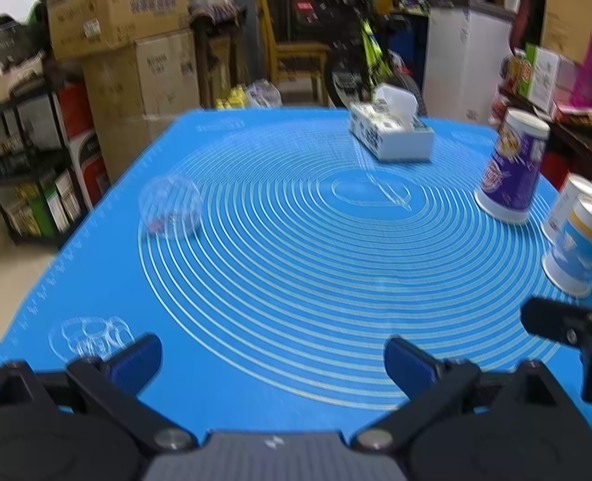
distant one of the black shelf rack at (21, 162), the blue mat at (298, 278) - The black shelf rack.
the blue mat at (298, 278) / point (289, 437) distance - 0.235 meters.
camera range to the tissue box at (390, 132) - 0.455 meters.
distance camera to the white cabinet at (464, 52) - 1.262 meters.
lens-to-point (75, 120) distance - 0.963 meters.
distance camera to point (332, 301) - 0.273 meters.
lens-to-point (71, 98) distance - 0.914 meters.
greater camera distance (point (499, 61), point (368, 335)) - Point (499, 61).
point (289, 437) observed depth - 0.059 meters.
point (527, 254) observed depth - 0.320 meters.
